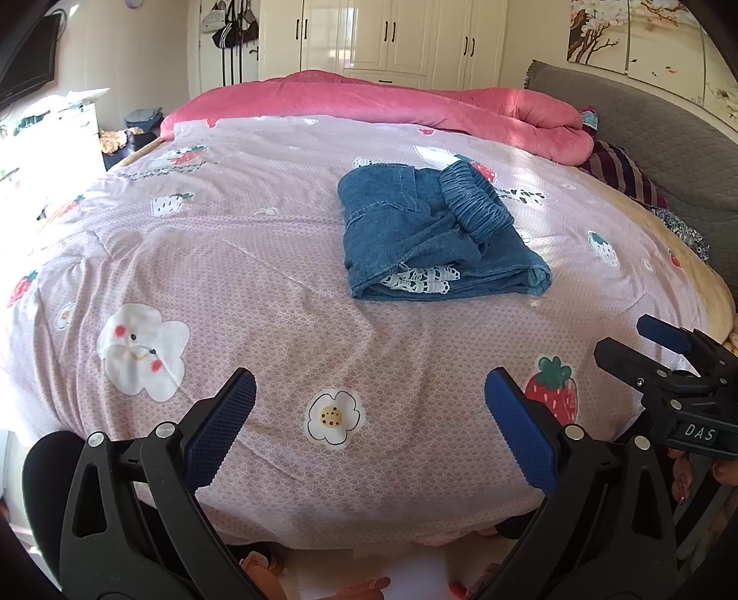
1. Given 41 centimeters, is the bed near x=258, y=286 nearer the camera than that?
Yes
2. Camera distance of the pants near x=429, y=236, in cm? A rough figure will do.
19
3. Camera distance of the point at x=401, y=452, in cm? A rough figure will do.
14
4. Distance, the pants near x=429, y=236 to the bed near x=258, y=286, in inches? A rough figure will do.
5
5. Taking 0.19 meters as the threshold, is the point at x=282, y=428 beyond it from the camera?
No
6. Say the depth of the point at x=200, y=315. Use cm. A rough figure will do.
18
